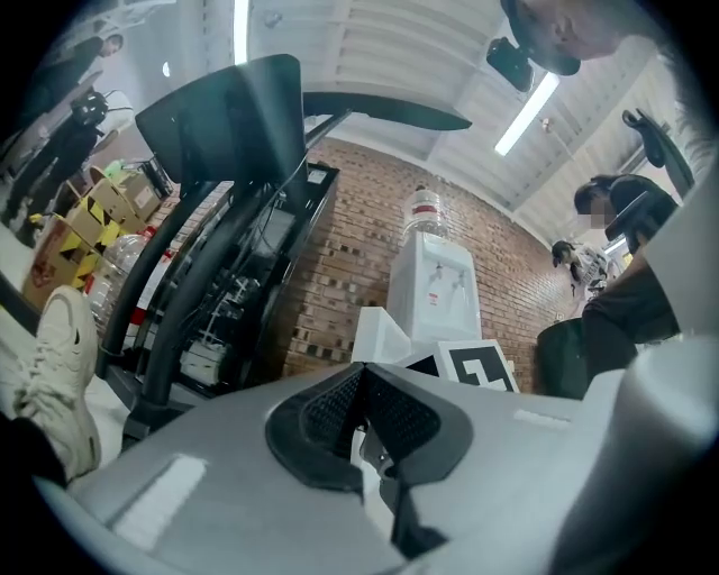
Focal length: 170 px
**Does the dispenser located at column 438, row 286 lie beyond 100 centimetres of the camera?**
no

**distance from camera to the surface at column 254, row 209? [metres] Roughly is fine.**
0.30 metres

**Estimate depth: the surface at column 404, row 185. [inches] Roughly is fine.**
57 inches

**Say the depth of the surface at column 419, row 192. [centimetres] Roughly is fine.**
90 centimetres

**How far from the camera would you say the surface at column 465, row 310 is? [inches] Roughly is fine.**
23 inches

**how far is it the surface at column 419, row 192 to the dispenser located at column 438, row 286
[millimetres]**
632 millimetres

